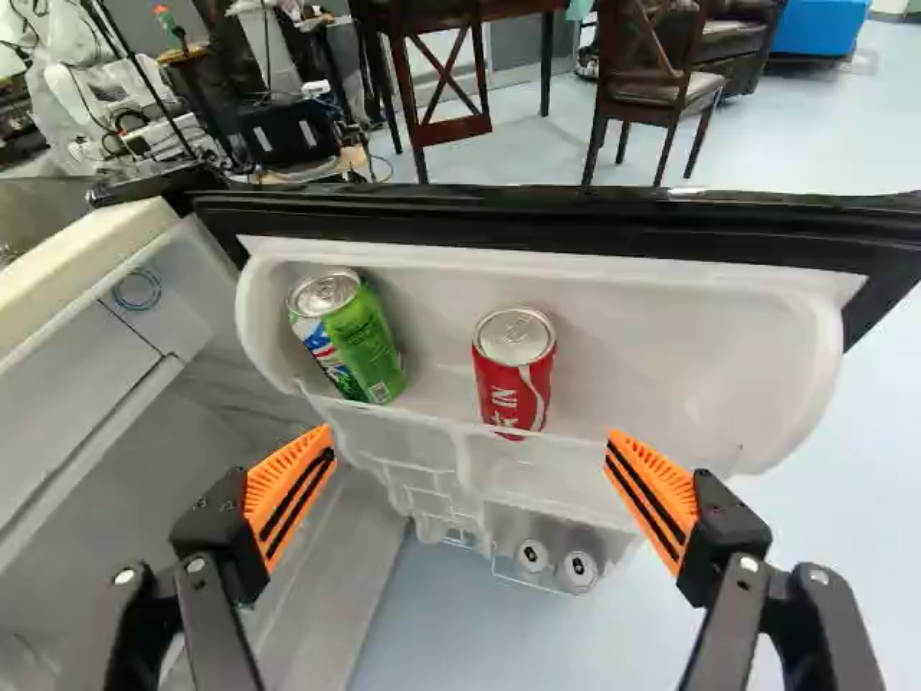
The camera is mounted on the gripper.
**teleop here, will the green can near (x=348, y=339) fit between the pads at 7.9 centimetres open?
(a) No (b) Yes**
(b) Yes

**Which is larger in absolute terms, the green can near (x=348, y=339) or the red can near (x=514, y=377)?
(a) the red can (b) the green can**
(b) the green can

**From this photo, how wide is the red can near (x=514, y=377)?
(a) 1.0 centimetres (b) 5.0 centimetres (c) 1.7 centimetres (d) 2.9 centimetres**
(b) 5.0 centimetres

**The green can near (x=348, y=339) is how far from the camera?
(a) 7.5 centimetres (b) 13.5 centimetres (c) 24.6 centimetres (d) 44.5 centimetres**
(c) 24.6 centimetres

**Checking: how far is the green can near (x=348, y=339) from the red can near (x=514, y=377)?
(a) 6.9 centimetres (b) 12.1 centimetres**
(b) 12.1 centimetres

